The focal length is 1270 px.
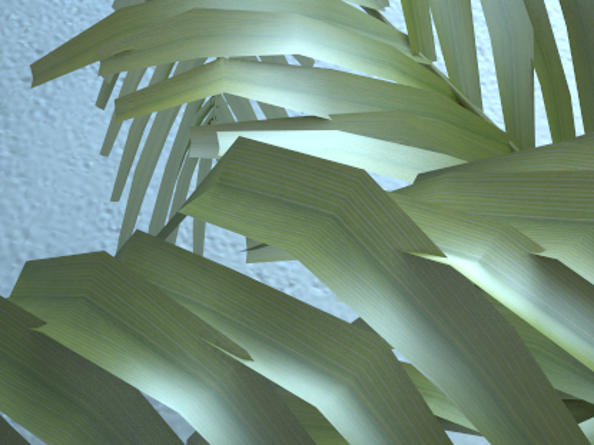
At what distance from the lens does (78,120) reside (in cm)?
102

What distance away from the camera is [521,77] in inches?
13.4

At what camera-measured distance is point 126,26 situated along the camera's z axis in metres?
0.33

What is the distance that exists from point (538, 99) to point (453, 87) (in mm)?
778

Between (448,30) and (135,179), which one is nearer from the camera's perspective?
(448,30)

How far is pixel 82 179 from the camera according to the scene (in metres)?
0.99

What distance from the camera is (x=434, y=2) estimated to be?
13.6 inches

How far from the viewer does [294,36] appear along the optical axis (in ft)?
1.05

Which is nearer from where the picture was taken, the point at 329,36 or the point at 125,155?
the point at 329,36

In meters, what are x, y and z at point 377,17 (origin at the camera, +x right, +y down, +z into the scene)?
(0.02, -0.06, 0.34)

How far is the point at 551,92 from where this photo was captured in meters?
0.34

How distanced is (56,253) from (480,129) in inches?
25.5

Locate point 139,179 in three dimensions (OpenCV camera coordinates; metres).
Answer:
(-0.09, -0.03, 0.77)

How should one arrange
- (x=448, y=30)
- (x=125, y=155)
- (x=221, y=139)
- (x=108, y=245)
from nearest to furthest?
(x=221, y=139), (x=448, y=30), (x=125, y=155), (x=108, y=245)

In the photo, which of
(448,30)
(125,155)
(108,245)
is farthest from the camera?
(108,245)

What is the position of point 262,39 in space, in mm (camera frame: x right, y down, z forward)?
(-9, -46, 320)

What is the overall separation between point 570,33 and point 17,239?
0.67 metres

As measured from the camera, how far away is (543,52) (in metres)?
0.35

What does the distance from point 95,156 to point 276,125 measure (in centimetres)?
70

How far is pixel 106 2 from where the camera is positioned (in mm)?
1101

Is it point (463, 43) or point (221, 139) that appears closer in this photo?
point (221, 139)

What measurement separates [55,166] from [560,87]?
695 mm

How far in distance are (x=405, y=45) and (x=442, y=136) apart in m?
0.03
